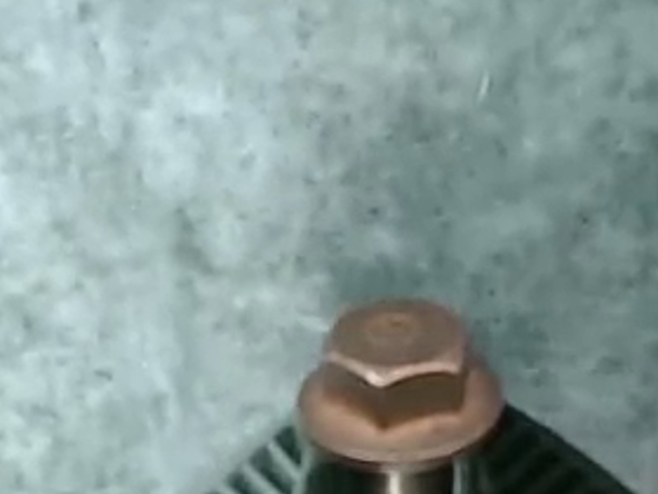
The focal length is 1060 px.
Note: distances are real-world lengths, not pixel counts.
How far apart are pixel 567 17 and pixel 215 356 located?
0.192ft

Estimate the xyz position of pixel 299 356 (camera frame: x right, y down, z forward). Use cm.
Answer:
(-0.4, 1.3, 13.2)

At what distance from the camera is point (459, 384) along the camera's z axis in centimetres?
10.7

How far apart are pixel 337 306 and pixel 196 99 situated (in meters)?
0.029

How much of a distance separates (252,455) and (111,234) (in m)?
0.036

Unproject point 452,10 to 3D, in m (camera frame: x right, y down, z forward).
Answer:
(0.014, -0.027, 0.120)

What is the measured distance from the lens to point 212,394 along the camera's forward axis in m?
0.134

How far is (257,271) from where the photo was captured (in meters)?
0.131

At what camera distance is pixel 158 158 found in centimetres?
12.9

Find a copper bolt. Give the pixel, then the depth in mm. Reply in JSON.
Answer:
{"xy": [405, 391], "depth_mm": 107}

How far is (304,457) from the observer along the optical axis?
110 mm

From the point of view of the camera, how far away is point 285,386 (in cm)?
13.2

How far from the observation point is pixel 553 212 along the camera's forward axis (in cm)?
12.4

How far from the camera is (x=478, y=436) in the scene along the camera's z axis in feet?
0.356
